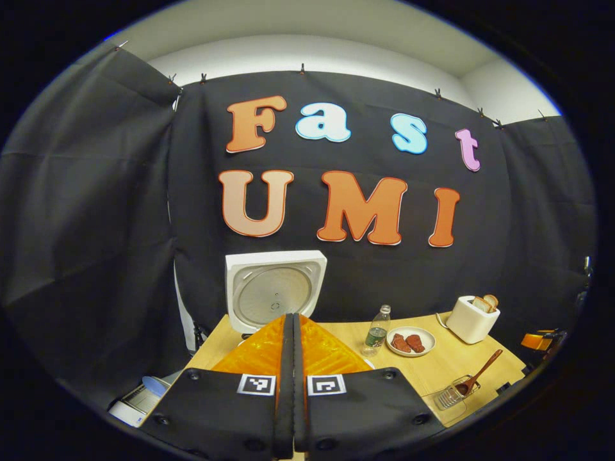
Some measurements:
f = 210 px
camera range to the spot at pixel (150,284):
26.8 inches
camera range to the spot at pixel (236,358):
3.2 inches
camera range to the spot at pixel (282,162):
31.7 inches
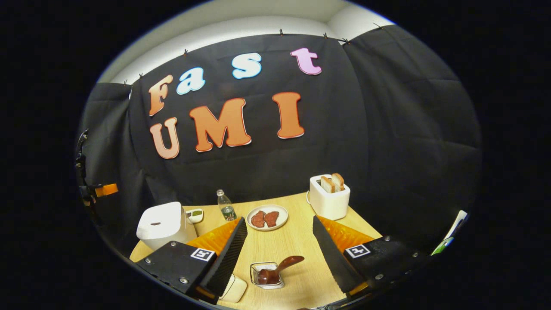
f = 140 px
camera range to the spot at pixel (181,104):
27.4 inches
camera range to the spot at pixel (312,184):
24.5 inches
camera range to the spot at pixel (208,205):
35.3 inches
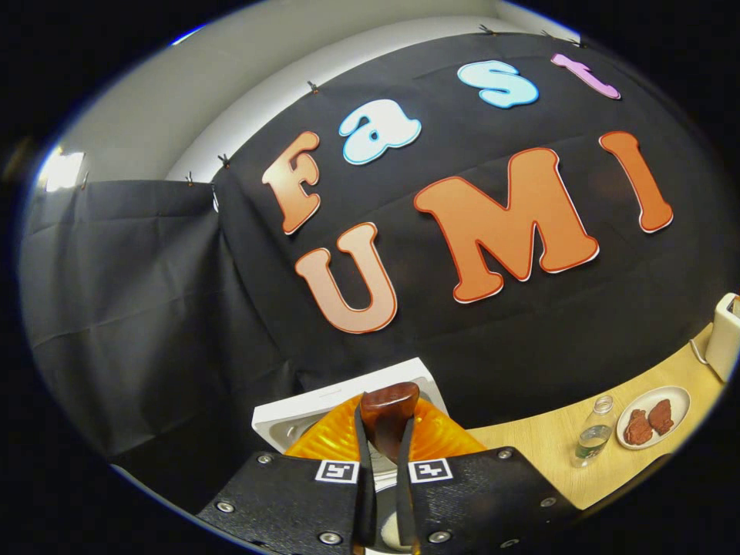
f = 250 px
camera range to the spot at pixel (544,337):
18.6 inches
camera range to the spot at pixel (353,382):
9.9 inches
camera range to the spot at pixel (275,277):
32.9 inches
